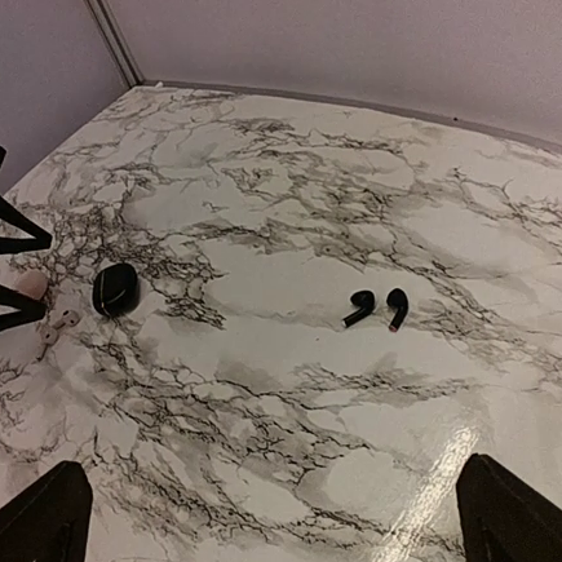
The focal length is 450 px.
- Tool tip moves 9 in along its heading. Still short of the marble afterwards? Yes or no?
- no
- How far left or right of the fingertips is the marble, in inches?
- 0.5 in to the left
